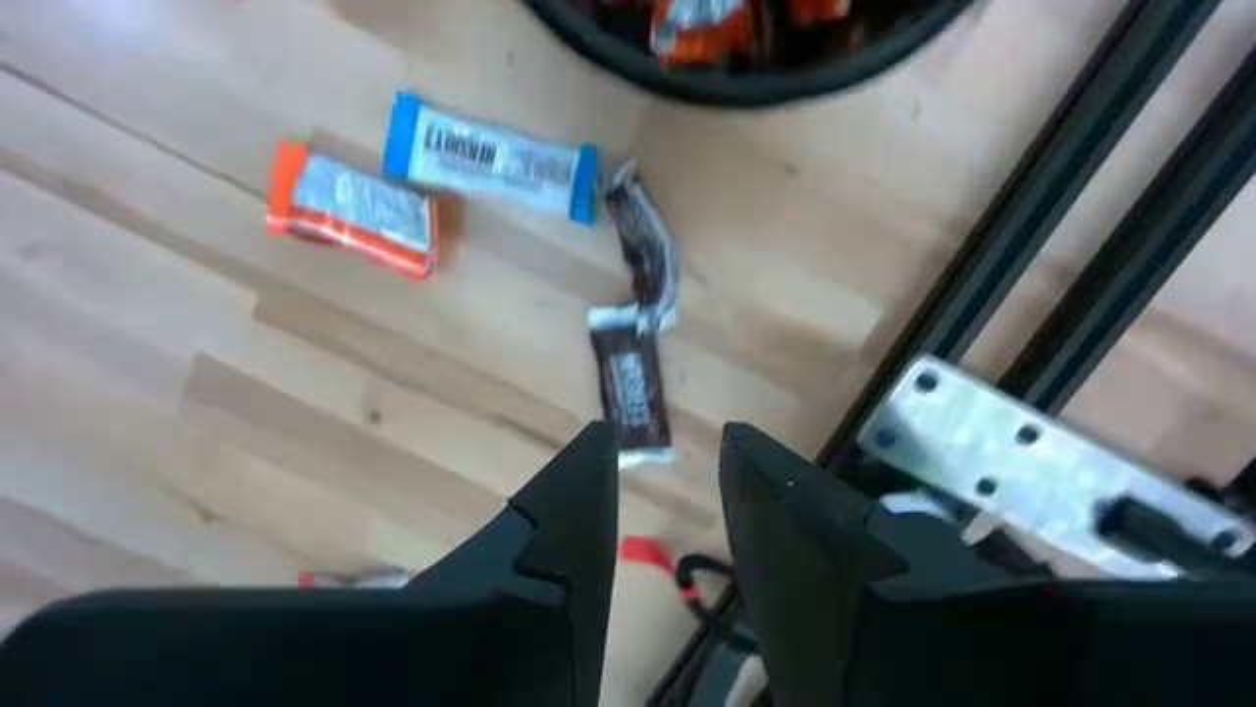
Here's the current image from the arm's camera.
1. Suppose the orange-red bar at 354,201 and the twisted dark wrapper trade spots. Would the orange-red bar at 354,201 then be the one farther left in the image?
No.
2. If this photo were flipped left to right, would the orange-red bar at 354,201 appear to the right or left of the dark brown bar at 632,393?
Right.
